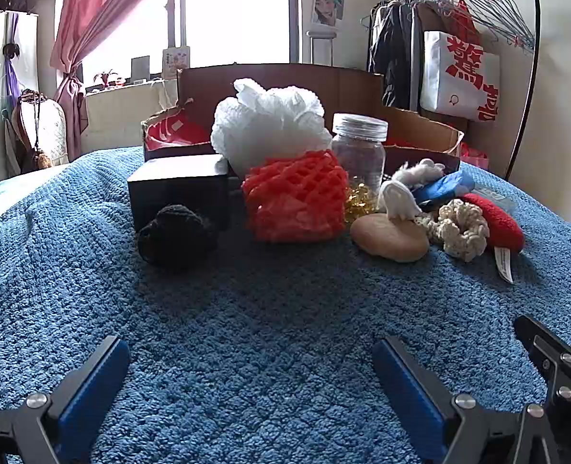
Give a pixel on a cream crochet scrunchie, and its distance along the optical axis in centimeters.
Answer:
[463,230], 17.8 centimeters

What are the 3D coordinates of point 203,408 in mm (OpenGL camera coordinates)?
(-25, -57, -80)

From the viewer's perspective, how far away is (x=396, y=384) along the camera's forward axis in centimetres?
8.3

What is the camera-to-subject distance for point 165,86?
1.623m

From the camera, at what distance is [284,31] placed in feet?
5.534

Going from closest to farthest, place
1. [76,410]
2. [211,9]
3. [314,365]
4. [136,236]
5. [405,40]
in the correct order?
[76,410] → [314,365] → [136,236] → [405,40] → [211,9]

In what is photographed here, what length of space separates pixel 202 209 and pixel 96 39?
2124mm

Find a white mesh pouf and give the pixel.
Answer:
(269, 124)

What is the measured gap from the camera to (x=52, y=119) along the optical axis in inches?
52.81

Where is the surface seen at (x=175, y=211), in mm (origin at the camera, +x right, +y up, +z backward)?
(-57, 11, -147)

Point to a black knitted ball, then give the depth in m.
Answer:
[176, 234], 0.141 m

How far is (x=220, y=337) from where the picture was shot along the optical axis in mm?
111

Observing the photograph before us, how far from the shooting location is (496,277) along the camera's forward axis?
0.525 ft

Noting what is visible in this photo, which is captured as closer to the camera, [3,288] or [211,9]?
[3,288]

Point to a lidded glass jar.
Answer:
[360, 148]

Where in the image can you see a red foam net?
(295,196)

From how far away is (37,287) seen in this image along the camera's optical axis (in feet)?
0.390

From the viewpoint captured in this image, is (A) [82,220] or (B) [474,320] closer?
(B) [474,320]

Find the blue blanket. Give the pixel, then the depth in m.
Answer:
(250, 321), 0.121 m

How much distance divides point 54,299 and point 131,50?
213.3 centimetres

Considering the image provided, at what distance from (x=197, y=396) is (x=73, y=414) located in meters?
0.043

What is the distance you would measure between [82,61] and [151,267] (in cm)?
224.1

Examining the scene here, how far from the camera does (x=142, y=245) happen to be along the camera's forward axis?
138 mm
